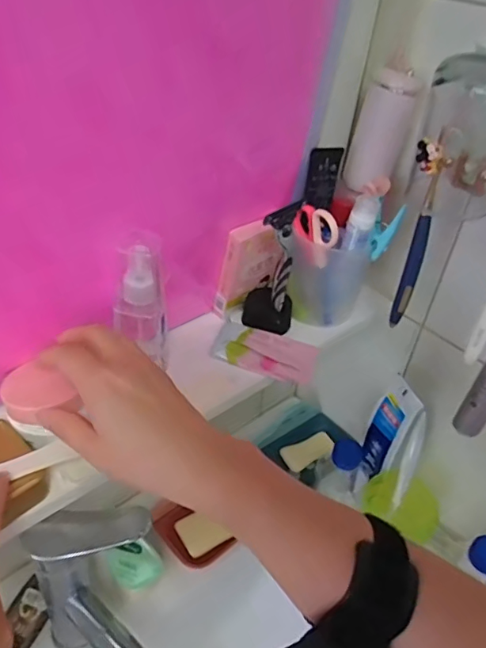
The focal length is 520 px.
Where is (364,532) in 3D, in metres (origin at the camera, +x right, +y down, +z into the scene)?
(0.068, 0.117, 0.291)

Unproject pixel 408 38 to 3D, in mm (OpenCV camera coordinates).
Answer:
(146, -252, 459)

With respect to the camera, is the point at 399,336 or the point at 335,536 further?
the point at 399,336

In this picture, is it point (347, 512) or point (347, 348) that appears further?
point (347, 348)

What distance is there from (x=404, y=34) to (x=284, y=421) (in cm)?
45.9

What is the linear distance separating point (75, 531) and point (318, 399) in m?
0.423

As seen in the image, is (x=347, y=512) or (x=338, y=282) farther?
(x=338, y=282)

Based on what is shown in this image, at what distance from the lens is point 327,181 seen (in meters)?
0.485

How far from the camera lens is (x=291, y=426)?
68.9cm

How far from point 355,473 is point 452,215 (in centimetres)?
33.1

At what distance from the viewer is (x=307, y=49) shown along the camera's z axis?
15.87 inches

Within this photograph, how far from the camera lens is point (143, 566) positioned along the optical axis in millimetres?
543

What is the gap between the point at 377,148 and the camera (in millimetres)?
491

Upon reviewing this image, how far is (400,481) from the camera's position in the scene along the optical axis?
23.22 inches

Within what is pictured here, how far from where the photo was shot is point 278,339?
1.577ft

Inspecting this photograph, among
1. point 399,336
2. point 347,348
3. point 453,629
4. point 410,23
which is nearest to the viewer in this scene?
point 453,629

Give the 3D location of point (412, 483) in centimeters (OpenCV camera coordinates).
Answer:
(19.0, 17.8, 58.2)

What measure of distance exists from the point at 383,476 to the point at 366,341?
16.2 cm

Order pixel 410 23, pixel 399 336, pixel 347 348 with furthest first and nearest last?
pixel 347 348 > pixel 399 336 > pixel 410 23

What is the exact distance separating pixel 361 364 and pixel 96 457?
444 mm

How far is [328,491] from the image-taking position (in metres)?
0.594

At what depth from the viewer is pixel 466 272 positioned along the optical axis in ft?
1.609

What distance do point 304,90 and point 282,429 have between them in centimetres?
42.1
